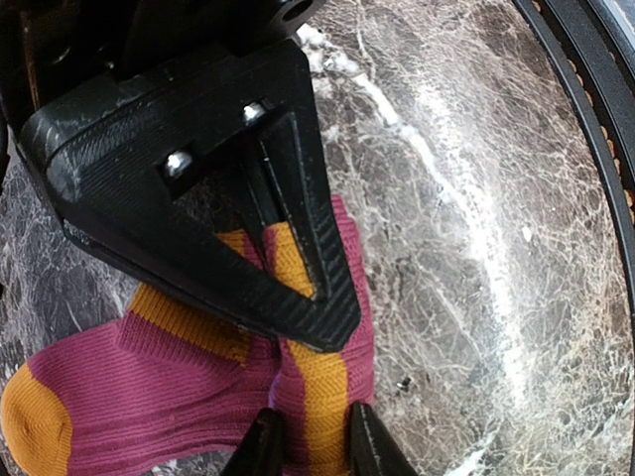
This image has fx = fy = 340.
* **closer to viewer the surface at column 33, row 235 vs the surface at column 156, row 373:** surface at column 156, row 373
* **the surface at column 363, row 77 depth estimate (metres):** 0.118
* **the surface at column 369, row 71 depth beyond the surface at column 354, row 309 (metres):** 0.024
* **the surface at column 340, row 416/the surface at column 395, row 424 closer to camera:** surface at column 340, row 416
* **line length the surface at column 156, row 373 to the surface at column 395, row 424 (metres):** 0.094
